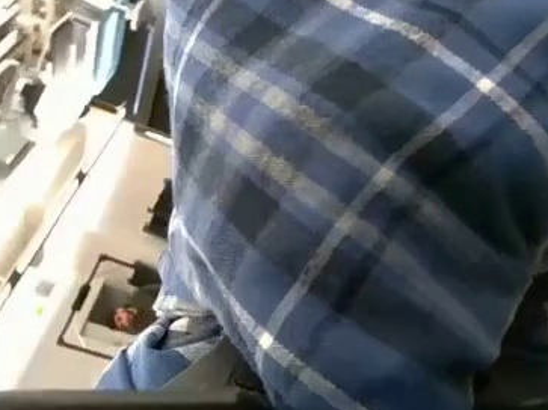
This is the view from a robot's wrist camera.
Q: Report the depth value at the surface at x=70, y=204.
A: about 2.8 m
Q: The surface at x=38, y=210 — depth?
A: about 2.8 m
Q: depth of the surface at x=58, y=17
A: about 2.8 m
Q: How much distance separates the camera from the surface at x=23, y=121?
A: about 2.8 m
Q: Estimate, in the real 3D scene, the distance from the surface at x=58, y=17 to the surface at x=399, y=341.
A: about 3.2 m
